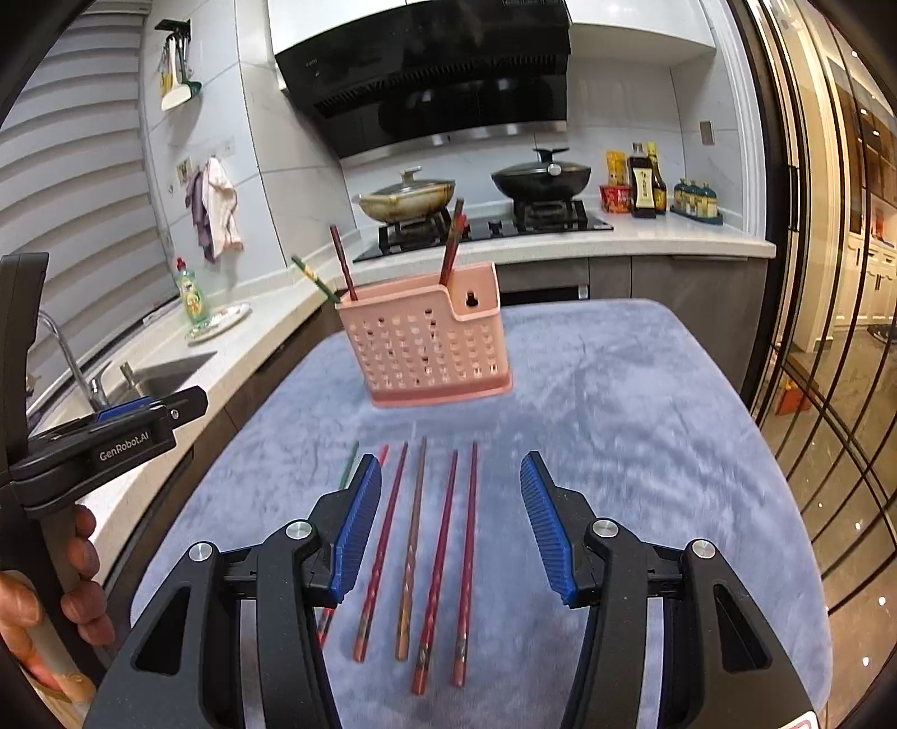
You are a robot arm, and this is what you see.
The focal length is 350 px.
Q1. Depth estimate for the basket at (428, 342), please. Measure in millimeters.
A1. 388

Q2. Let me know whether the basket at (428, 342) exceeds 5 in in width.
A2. yes

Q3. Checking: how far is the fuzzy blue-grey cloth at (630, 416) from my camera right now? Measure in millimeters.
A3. 334

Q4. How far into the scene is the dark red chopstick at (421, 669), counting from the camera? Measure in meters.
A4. 0.172

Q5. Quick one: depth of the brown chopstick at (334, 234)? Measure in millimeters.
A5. 410

